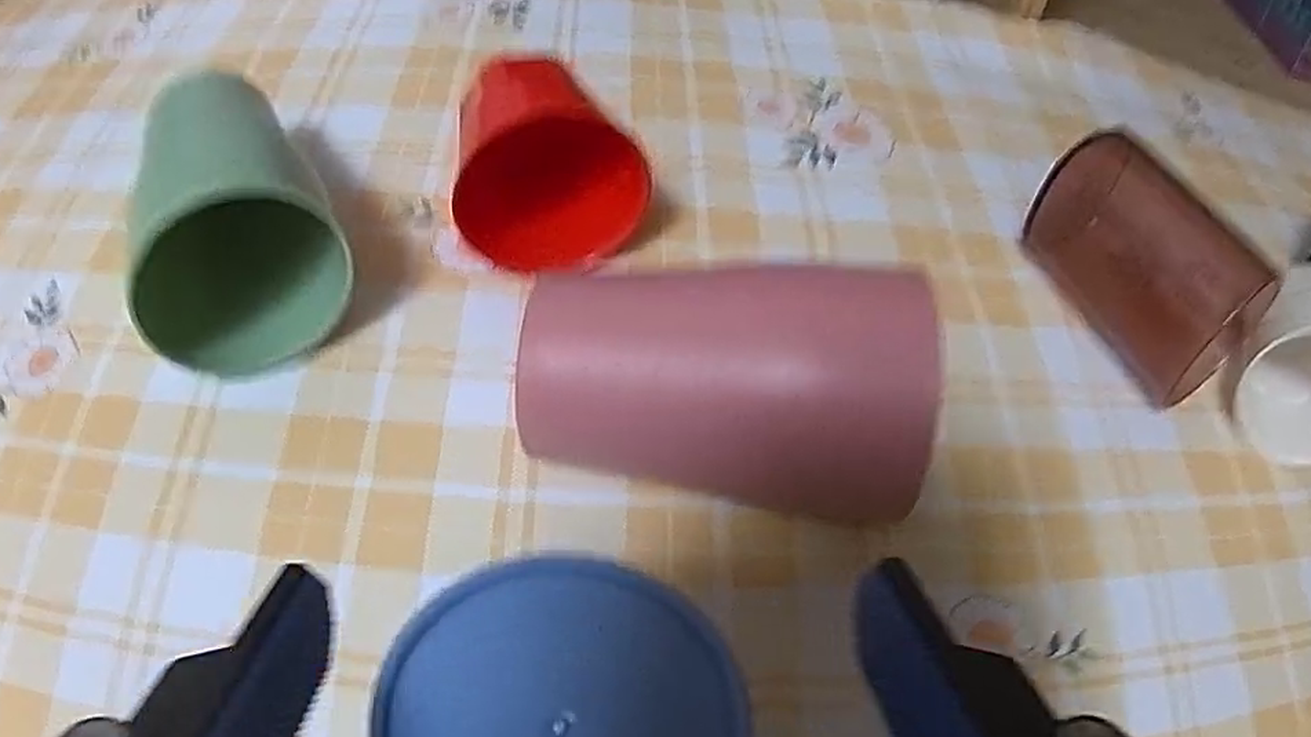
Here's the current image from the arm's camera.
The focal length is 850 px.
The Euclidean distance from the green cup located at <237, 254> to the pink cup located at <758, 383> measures 7.4 inches.
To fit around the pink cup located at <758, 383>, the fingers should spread 2.3 inches.
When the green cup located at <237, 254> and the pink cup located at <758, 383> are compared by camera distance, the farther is the green cup.
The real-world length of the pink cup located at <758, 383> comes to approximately 4.1 inches.
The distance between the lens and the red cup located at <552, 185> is 12.1 inches.
